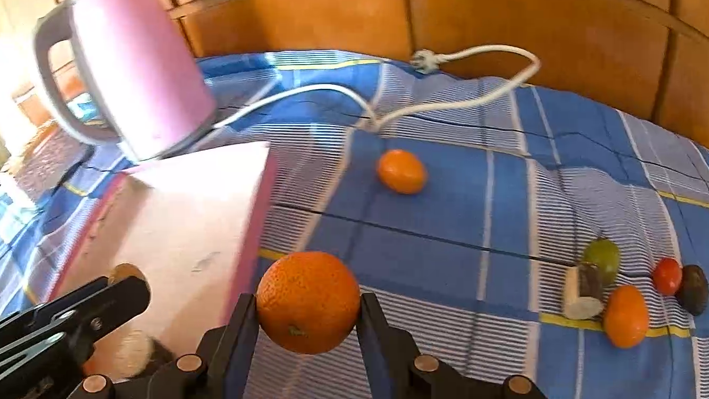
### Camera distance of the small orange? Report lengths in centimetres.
24.1

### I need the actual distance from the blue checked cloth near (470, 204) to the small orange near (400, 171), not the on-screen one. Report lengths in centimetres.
6.1

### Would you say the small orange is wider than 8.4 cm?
no

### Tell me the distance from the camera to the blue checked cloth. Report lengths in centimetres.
22.5

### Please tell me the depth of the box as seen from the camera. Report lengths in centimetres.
30.6

